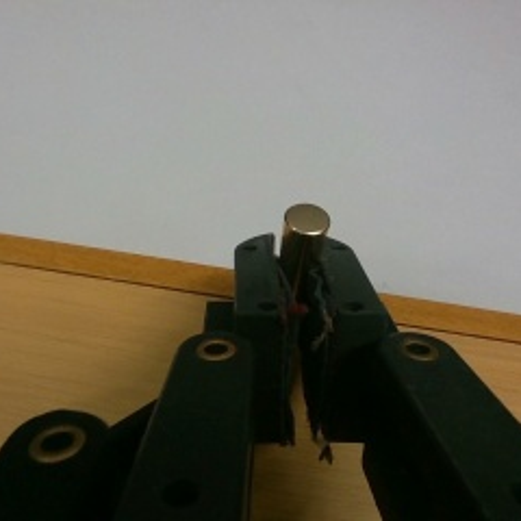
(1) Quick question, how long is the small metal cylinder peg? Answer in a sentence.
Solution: Taking its longest dimension, the small metal cylinder peg measures about 16 millimeters.
